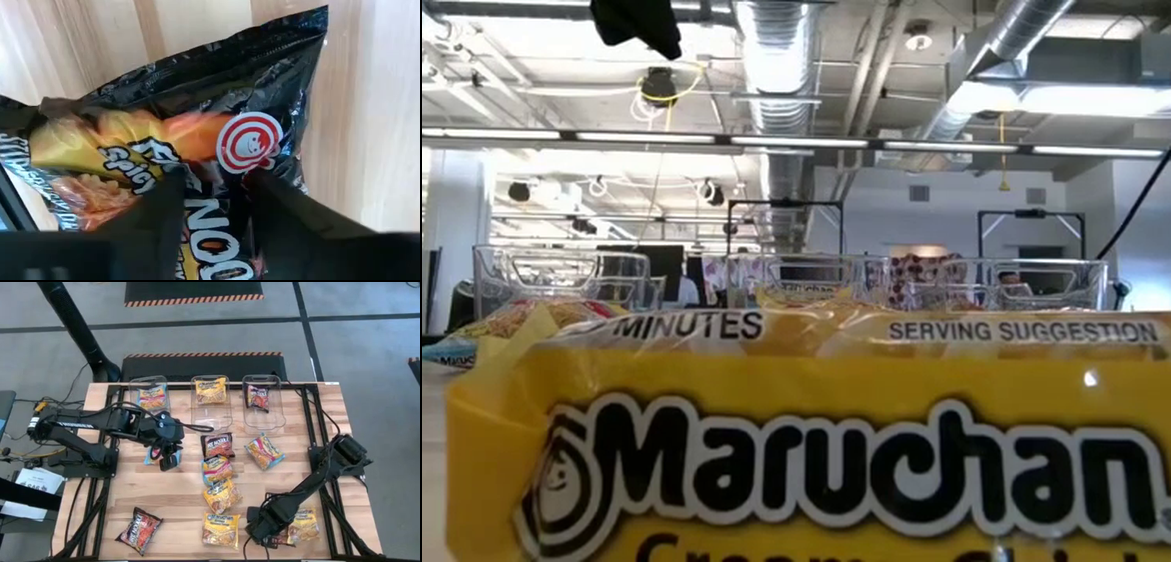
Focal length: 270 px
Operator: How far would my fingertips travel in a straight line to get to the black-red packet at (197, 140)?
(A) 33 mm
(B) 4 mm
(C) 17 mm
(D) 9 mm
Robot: A
